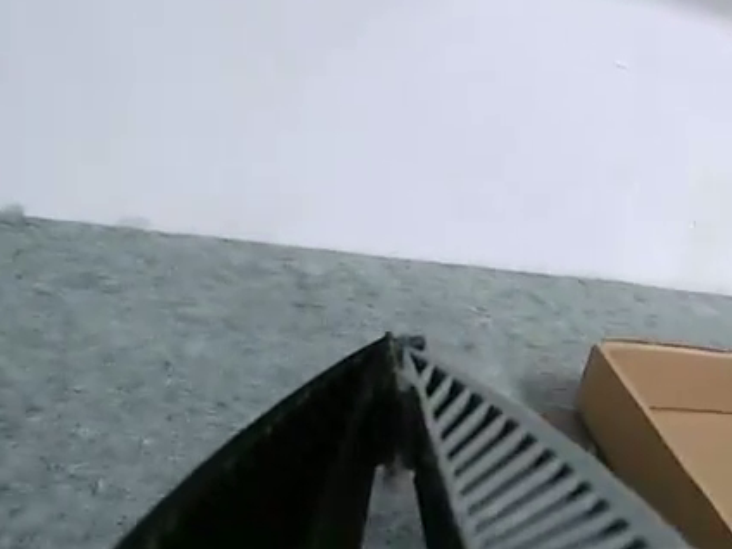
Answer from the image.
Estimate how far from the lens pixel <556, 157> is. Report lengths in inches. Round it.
20

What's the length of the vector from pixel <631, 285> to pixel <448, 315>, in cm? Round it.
18

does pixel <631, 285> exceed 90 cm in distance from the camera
No.

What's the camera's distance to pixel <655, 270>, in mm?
571

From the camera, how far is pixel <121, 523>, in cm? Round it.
27

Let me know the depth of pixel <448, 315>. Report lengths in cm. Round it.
45

